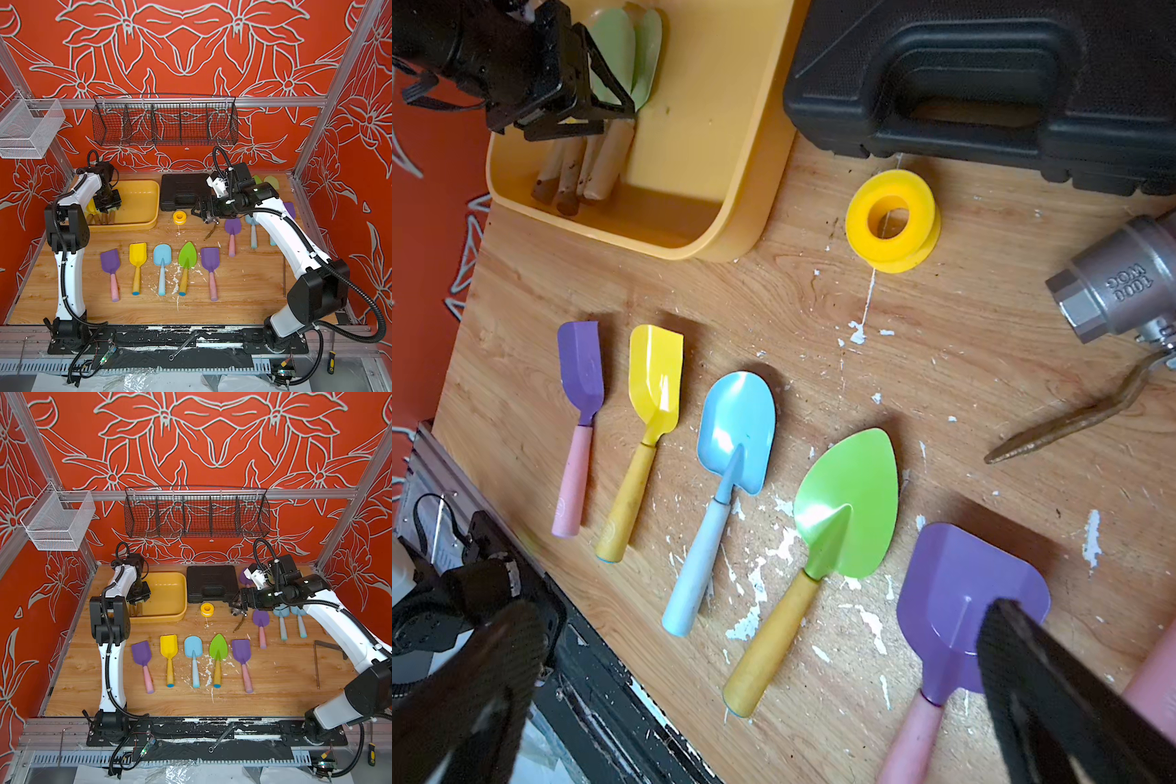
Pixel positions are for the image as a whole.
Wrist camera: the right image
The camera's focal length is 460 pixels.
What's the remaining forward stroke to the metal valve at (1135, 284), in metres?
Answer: 0.149 metres
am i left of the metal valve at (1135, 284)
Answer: yes
